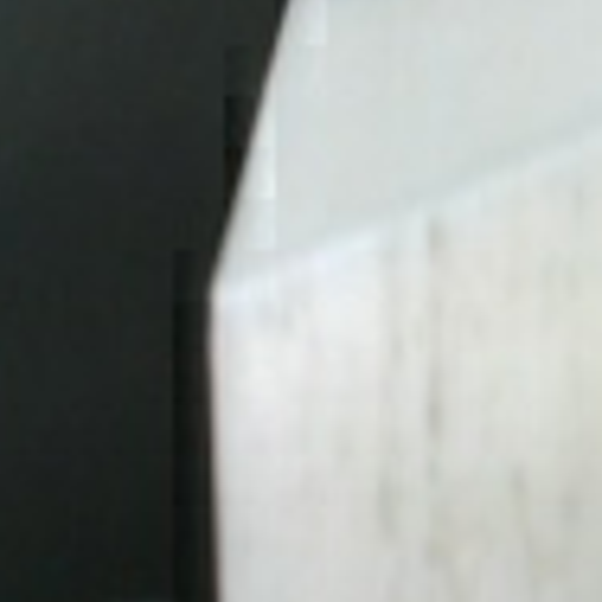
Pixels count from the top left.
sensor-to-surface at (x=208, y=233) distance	9.1 cm.
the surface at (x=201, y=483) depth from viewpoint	9.7 cm.
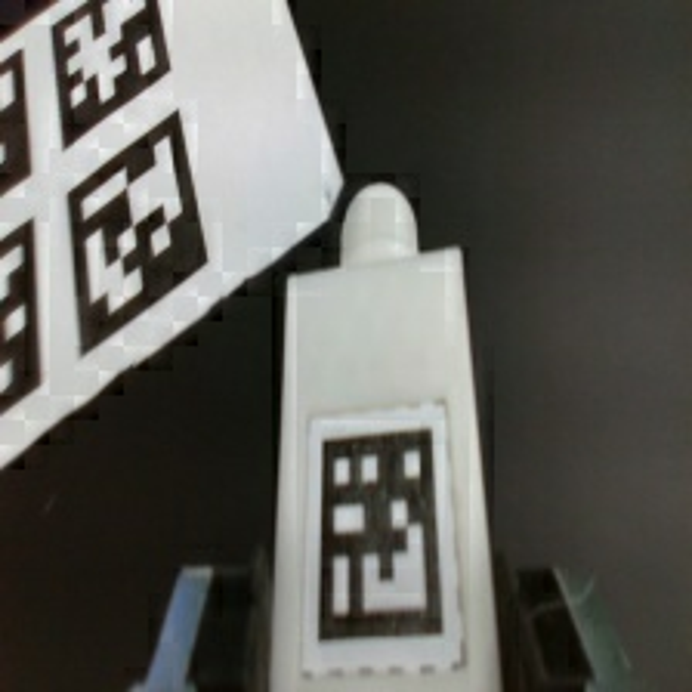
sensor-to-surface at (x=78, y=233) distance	18.7 cm.
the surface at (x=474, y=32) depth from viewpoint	18.3 cm.
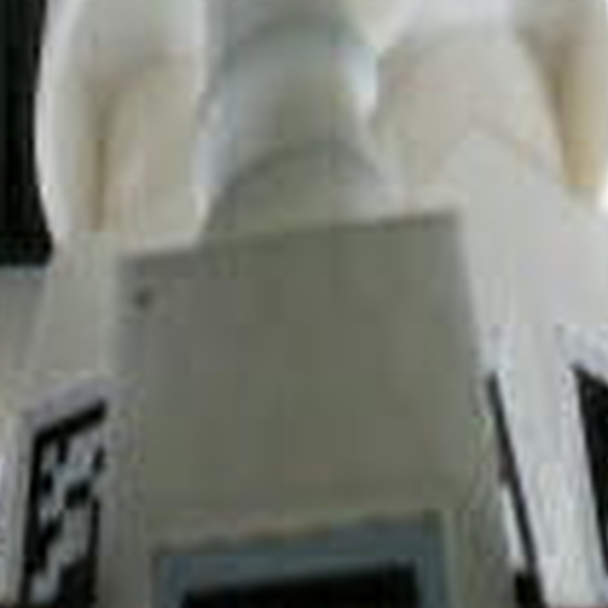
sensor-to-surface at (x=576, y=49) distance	16.1 cm.
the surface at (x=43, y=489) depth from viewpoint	14.8 cm.
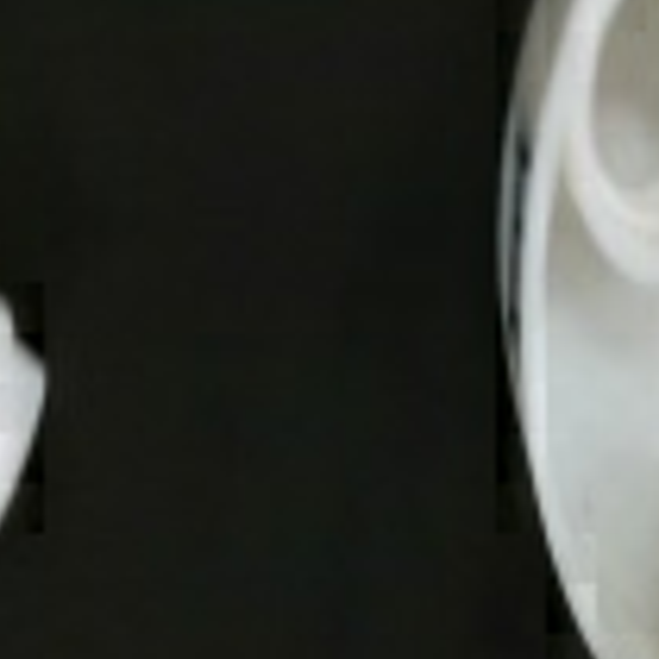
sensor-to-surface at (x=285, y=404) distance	19.2 cm.
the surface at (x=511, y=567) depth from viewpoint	19.4 cm.
